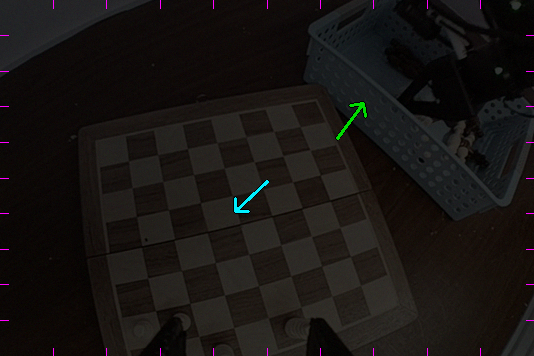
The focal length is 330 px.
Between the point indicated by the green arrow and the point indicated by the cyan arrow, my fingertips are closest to the point indicated by the cyan arrow.
